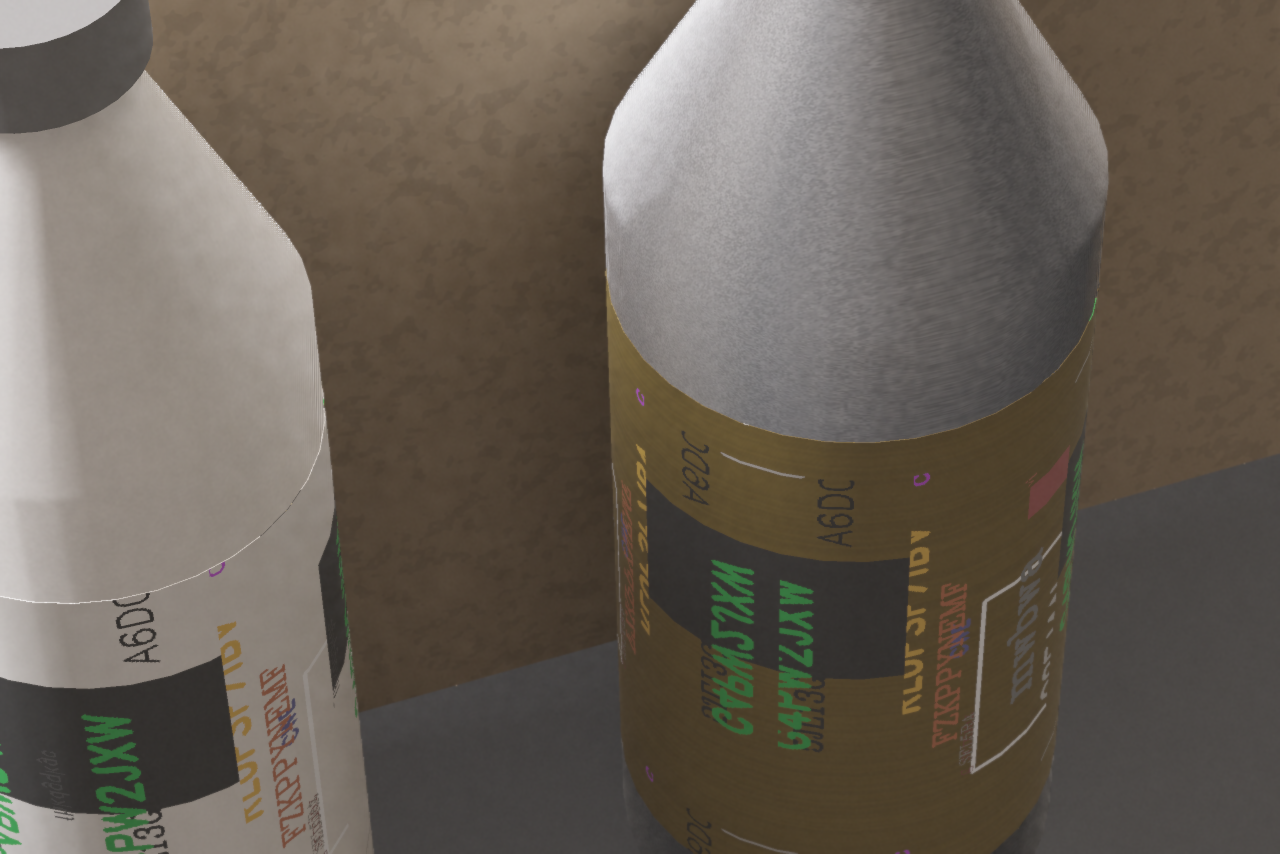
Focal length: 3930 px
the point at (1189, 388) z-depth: 64.0 centimeters
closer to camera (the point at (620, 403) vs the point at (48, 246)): the point at (48, 246)
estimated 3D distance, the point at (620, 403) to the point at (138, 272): 9.0 centimeters
